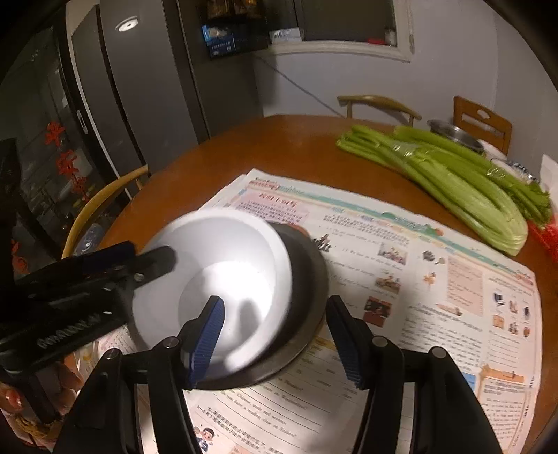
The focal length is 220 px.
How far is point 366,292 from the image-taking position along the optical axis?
191mm

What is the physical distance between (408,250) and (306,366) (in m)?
0.168

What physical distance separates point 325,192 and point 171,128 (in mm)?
831

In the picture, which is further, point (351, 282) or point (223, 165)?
point (223, 165)

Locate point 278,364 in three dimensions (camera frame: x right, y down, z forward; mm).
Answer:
(1, 71, 113)

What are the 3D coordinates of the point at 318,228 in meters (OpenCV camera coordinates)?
(0.051, -0.019, 0.256)

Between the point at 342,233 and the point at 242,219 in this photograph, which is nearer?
the point at 242,219

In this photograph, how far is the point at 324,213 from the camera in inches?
10.70

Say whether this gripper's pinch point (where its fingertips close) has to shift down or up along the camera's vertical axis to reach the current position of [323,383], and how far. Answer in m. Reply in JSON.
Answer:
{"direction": "down", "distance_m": 0.075}

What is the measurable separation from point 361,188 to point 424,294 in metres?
0.184

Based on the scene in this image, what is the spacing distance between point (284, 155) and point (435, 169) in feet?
0.916

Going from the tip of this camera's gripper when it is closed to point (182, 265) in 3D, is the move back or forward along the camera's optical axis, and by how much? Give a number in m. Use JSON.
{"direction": "forward", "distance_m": 0.030}

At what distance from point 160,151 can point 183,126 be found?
0.249 meters

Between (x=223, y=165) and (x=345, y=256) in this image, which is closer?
(x=345, y=256)

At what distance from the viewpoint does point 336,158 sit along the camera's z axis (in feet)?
1.217

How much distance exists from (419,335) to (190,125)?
0.946 metres

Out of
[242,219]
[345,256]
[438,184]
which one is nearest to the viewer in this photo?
[242,219]

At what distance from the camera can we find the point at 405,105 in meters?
0.878

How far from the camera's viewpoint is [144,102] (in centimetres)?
67.4

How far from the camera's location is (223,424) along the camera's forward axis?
0.125 metres

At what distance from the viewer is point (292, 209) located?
0.285 meters

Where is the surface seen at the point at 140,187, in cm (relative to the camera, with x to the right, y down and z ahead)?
(-51.0, -21.1, 66.2)

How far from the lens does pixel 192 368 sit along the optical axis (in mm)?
66

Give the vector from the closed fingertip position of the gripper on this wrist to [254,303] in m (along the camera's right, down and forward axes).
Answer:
(-0.018, 0.007, 0.021)

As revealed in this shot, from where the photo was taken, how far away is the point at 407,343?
15.0cm

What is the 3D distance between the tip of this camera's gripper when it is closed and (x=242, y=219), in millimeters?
60

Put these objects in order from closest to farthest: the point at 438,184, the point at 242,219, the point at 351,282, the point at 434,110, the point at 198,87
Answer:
1. the point at 242,219
2. the point at 351,282
3. the point at 438,184
4. the point at 198,87
5. the point at 434,110
